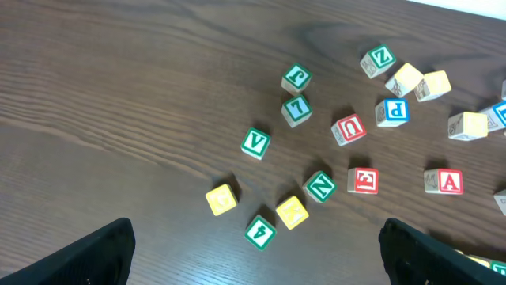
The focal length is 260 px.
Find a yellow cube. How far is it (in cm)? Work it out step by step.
Position in the image: (292, 212)
Edges: (284, 202), (300, 223)
Size in pixels = sqrt((300 - 284)**2 + (223 - 202)**2) = 26 px
Real size ~ 3.1 cm
Depth = focal length * real size / size in pixels = 260 * 3.1 / 26 = 31.0 cm
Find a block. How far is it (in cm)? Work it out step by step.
Position in the image: (378, 59)
Edges: (370, 51), (385, 71)
Size in pixels = sqrt((385 - 370)**2 + (71 - 51)**2) = 25 px
Real size ~ 3.6 cm
Depth = focal length * real size / size in pixels = 260 * 3.6 / 25 = 37.4 cm
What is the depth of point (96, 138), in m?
0.373
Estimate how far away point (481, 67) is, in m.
0.380
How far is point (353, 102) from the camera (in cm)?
37.4
